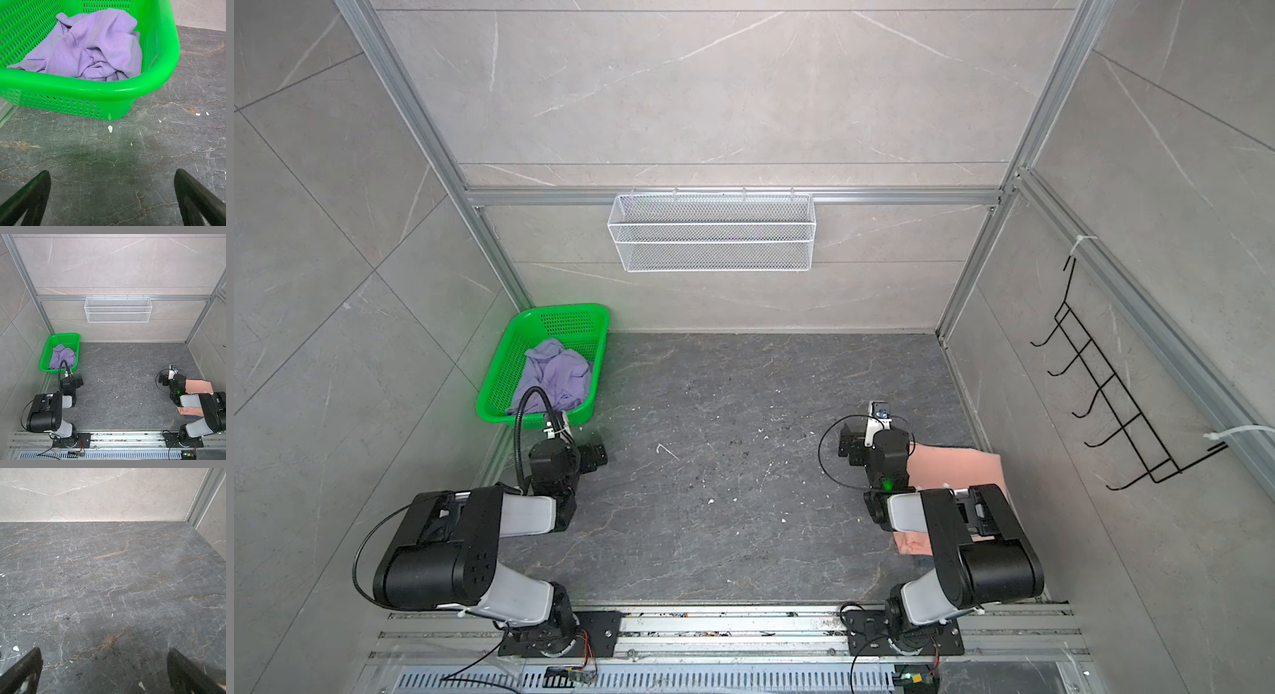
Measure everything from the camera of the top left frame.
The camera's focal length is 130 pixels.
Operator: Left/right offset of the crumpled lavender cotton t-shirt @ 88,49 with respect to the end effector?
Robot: 3.4 cm left
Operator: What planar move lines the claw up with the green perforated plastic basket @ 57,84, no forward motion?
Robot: 3.7 cm left, then 6.2 cm up
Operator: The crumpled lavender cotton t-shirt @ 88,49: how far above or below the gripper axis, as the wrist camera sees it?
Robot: 7.6 cm up
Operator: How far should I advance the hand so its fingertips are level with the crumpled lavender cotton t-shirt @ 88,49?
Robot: 14.9 cm
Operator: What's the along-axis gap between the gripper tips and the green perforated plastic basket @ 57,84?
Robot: 2.4 cm
